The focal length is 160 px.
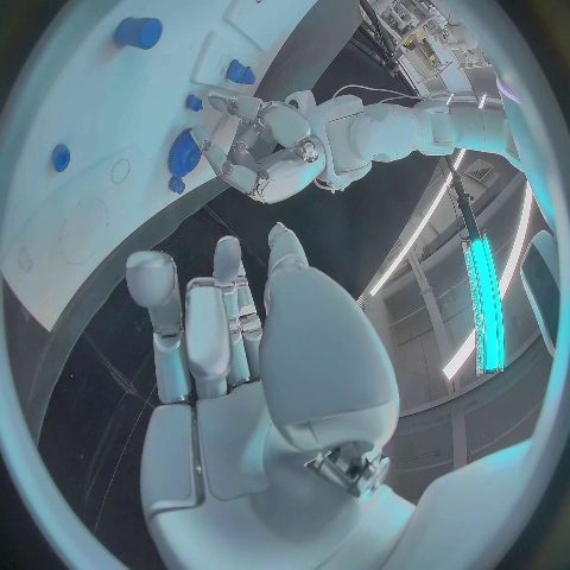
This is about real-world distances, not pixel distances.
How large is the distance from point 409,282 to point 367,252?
1.865 metres

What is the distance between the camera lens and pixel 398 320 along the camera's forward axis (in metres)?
2.435

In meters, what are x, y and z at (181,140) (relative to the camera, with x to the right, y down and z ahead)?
(-0.126, -0.147, 0.151)

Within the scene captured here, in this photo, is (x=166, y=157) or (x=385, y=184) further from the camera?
(x=385, y=184)

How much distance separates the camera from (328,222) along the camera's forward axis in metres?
0.935

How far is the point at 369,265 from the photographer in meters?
1.071

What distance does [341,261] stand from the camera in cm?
108.5

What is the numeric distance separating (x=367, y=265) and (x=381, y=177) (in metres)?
0.516

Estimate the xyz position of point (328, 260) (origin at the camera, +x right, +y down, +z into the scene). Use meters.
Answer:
(0.341, -0.132, 1.093)

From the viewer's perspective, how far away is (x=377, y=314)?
6.895ft

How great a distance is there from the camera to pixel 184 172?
0.189 metres

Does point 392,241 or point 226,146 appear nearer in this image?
point 226,146

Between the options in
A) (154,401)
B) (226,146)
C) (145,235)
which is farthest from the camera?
(154,401)

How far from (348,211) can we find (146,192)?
964mm

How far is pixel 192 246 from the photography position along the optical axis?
2.564 ft

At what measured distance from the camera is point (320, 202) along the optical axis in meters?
0.873

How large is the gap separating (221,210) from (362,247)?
3.109 feet
